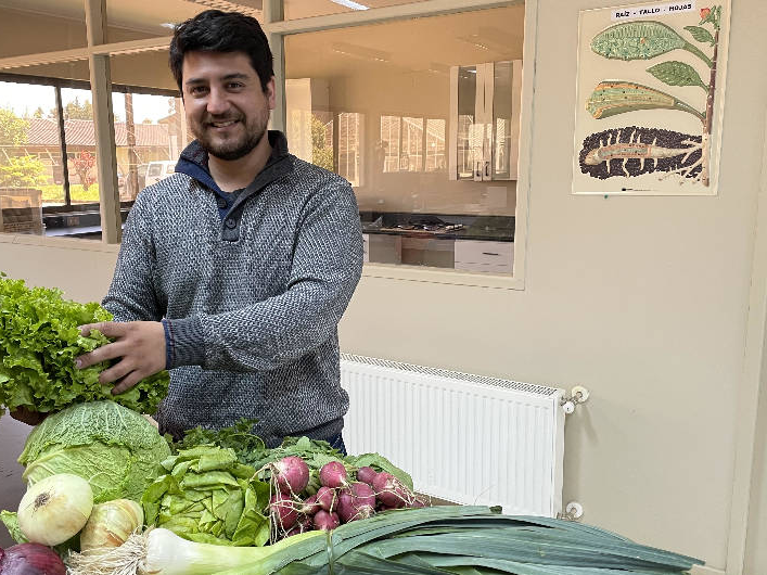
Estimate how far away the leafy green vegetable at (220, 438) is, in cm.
126.8
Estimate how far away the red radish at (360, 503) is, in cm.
103.8
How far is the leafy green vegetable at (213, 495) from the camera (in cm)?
100.8
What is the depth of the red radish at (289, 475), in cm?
105.2
